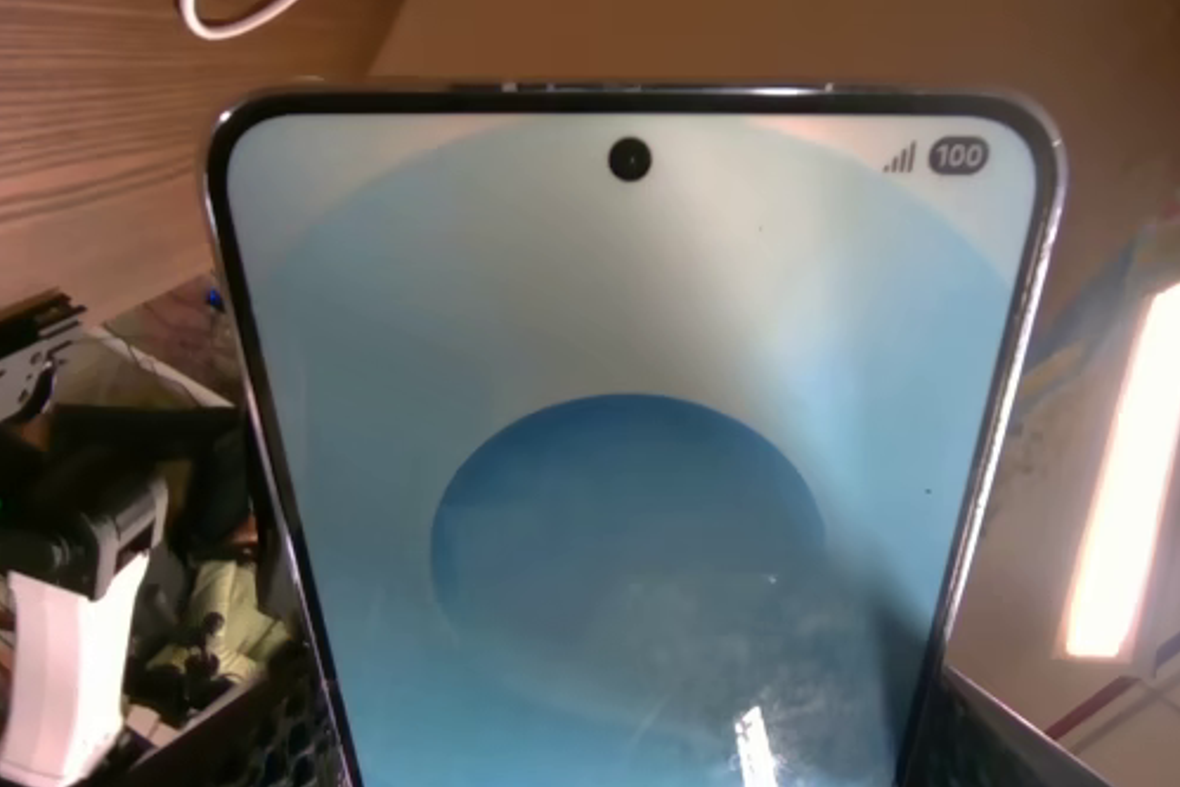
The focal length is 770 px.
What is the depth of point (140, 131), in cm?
51.3
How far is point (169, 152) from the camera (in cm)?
56.4
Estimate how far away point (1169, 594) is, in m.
2.09
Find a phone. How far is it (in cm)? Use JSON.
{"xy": [634, 313], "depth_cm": 6.8}
